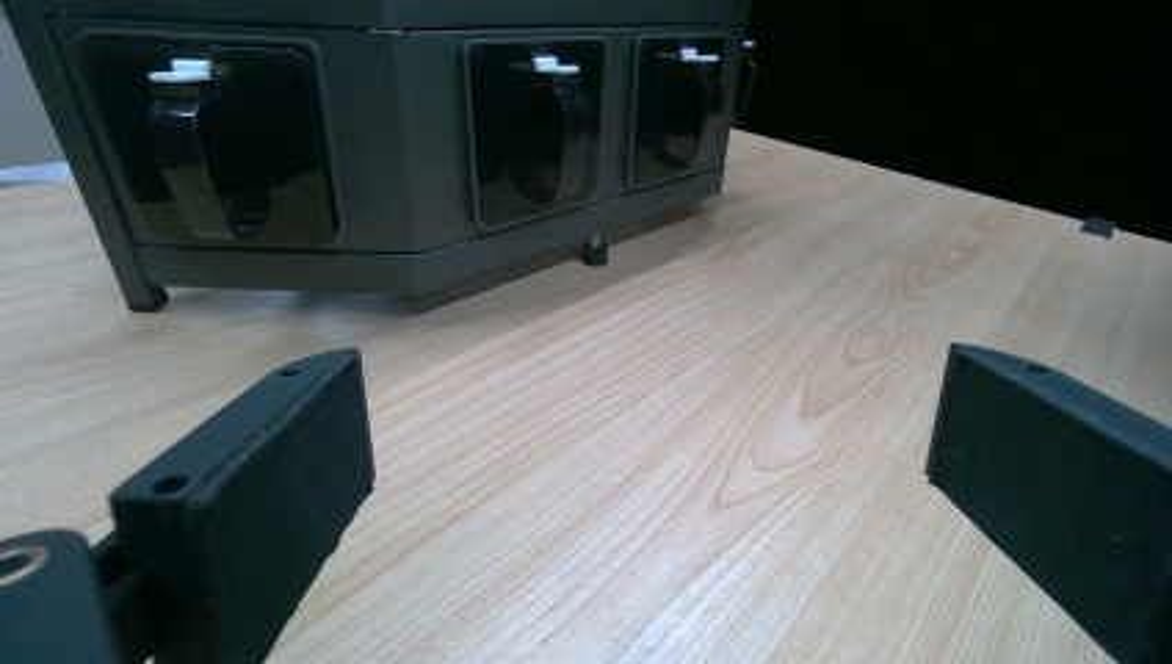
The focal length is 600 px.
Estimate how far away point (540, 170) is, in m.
0.30
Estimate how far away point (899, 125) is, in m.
0.81
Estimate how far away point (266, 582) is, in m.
0.07
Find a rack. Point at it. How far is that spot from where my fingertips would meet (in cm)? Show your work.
Where the fingertips would meet: pixel (637, 372), depth ≈ 11.4 cm
Rack: pixel (402, 136), depth ≈ 25.6 cm
Ahead = object depth - fingertip depth = 25.6 - 11.4 = 14.2 cm
Right of the fingertips ≈ -8.8 cm
Down from the fingertips ≈ -9.1 cm
Total distance = sqrt(ahead^2 + right^2 + down^2) = sqrt(14.2^2 + (-8.8)^2 + (-9.1)^2) = 19.0 cm
